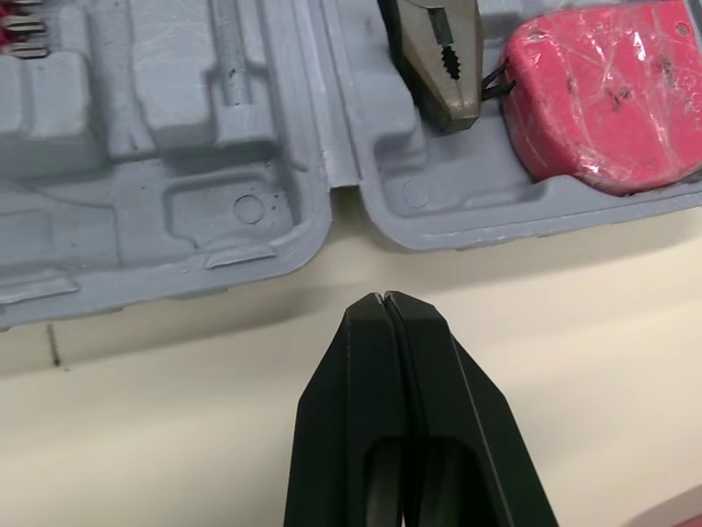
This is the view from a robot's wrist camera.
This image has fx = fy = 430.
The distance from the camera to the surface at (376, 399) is 6.2 centimetres.
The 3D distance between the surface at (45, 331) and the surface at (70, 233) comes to 2.9 centimetres.
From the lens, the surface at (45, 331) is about 11.4 centimetres away.
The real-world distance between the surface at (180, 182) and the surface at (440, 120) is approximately 7.4 centimetres.
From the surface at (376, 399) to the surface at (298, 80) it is 8.0 centimetres.
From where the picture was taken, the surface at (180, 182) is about 11.4 centimetres away.
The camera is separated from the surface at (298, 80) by 10.6 centimetres.
